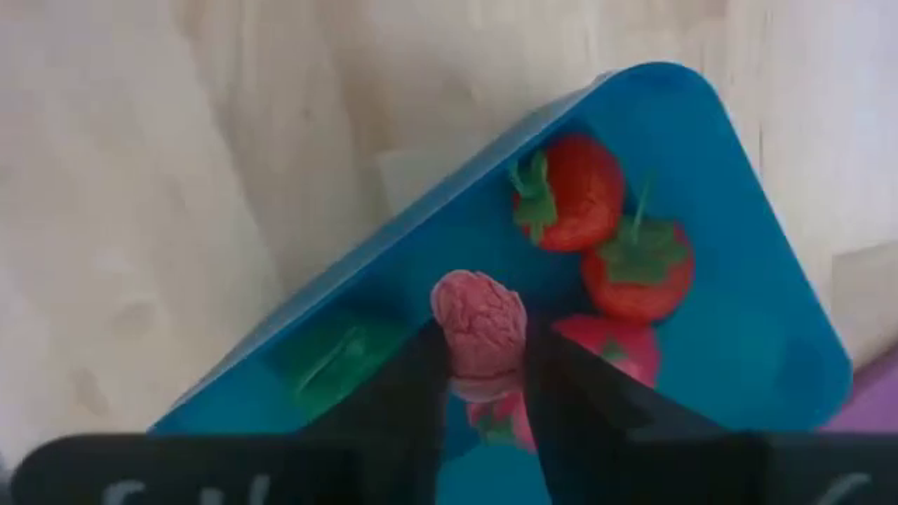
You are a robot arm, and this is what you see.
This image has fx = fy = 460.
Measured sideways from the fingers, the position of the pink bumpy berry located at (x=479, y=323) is 0.3 cm left.
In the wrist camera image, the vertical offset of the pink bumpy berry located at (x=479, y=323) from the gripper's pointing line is 0.8 cm up.
